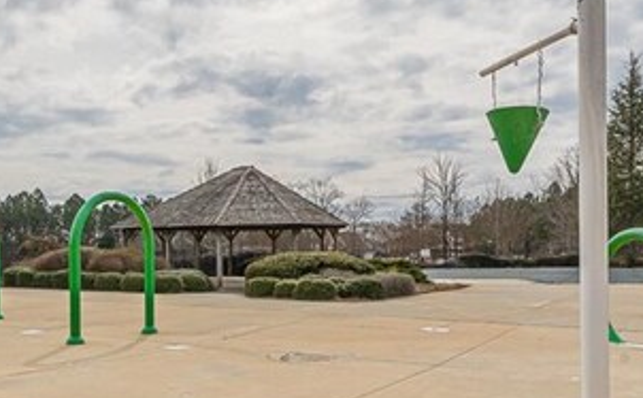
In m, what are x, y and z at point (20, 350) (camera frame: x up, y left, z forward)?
(-2.25, 4.47, 9.97)

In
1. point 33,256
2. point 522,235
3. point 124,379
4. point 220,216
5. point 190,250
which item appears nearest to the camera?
point 124,379

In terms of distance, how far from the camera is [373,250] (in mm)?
51768

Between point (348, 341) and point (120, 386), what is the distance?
446cm

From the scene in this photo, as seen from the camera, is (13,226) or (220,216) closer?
(220,216)

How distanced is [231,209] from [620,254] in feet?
88.9

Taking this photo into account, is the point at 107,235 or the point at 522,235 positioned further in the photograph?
the point at 522,235

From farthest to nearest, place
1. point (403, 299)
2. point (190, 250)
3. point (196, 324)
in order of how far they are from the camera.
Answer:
point (190, 250)
point (403, 299)
point (196, 324)

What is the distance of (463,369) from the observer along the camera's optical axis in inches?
346

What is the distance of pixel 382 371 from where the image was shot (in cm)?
853

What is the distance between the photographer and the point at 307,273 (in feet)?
67.4

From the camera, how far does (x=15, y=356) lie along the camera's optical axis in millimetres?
9376

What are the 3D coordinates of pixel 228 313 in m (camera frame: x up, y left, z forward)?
(-2.51, 2.07, 15.26)

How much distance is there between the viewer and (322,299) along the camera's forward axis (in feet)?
60.5

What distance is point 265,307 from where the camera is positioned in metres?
16.7

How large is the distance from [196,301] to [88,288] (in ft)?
20.5

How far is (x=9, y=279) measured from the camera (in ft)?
83.9

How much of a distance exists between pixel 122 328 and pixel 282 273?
326 inches

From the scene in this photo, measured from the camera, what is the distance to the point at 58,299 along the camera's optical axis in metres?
19.1

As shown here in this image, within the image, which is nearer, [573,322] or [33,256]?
[573,322]

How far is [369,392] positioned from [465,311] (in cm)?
902

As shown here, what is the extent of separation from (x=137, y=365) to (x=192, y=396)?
2144 millimetres

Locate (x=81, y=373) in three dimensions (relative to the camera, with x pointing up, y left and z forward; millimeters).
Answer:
(-2095, 2878, 8157)
